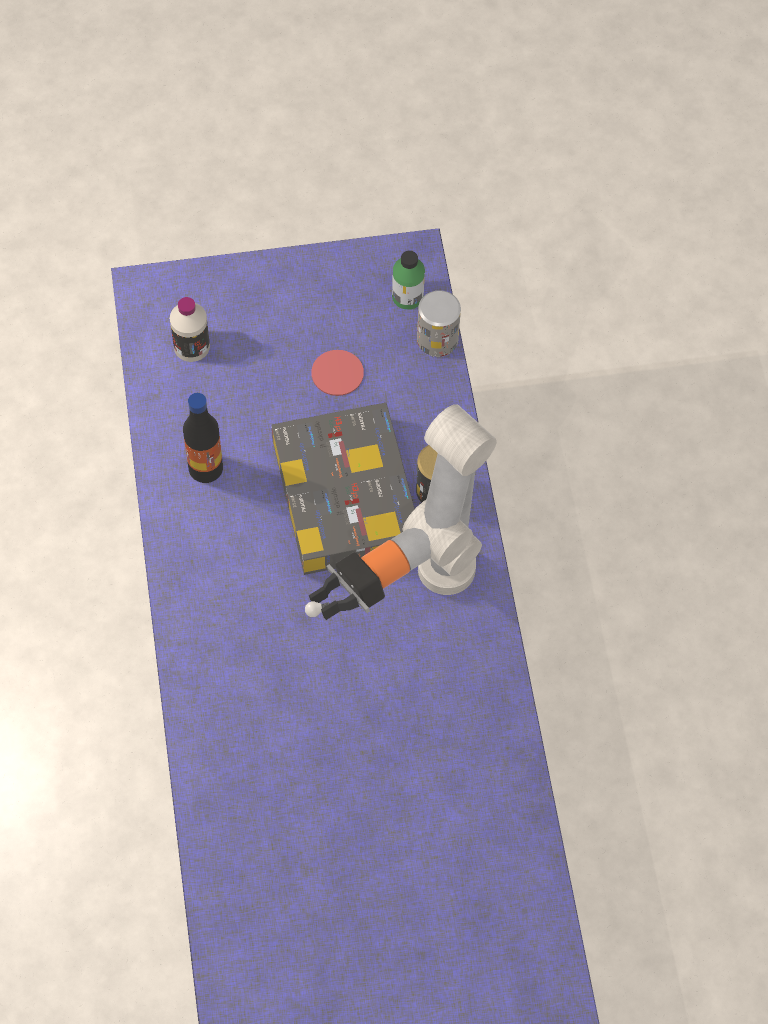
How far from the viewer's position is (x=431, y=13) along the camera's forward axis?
500.1 cm

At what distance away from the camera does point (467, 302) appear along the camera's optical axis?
15.214 feet

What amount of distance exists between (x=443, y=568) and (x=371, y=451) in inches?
10.49

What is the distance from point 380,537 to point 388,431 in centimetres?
20.4

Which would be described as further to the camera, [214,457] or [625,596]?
[625,596]

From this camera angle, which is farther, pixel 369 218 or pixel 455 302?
pixel 369 218

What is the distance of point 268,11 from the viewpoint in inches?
196.74

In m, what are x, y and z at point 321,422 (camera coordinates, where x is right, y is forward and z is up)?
(-0.107, 3.679, 0.154)

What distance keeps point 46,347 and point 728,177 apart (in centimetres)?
156.2

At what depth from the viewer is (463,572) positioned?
11.738 feet

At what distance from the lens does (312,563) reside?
3577mm

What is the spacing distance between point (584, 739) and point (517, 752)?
733 mm

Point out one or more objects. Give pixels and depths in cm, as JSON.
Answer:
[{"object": "coaster", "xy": [337, 372], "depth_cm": 378.8}, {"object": "can", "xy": [438, 323], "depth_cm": 371.3}]

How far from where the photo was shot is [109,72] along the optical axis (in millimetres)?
4910

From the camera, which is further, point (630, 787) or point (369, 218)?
point (369, 218)

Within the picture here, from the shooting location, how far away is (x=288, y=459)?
143.50 inches

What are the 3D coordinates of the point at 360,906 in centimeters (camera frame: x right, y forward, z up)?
(-3.7, 335.0, -61.8)

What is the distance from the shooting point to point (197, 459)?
361.4 centimetres
